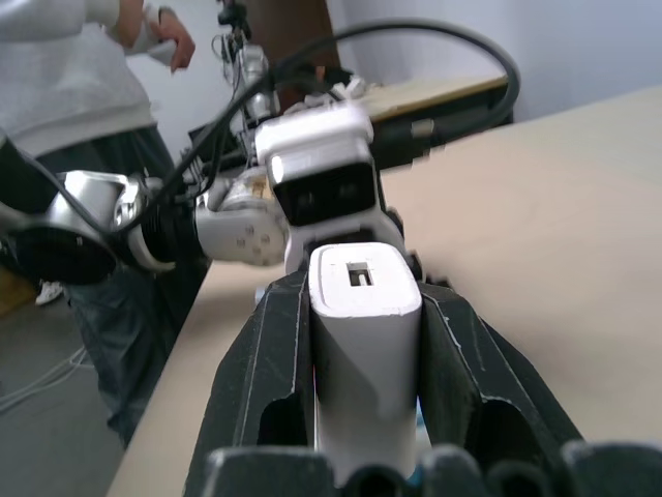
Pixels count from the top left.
Measure the straight-line distance from the surface at <303, 230> to the surface at <133, 25>. Answer in cm.
Answer: 99.5cm.
The surface at <303, 230> nearer to the lens than the surface at <156, 404>? Reply YES or NO.
Answer: YES.
Which one is more in the foreground, the surface at <133, 25> or the surface at <211, 234>?
Answer: The surface at <211, 234>.
What's the camera's distance to the surface at <385, 270> in cm?
Answer: 9.0cm.
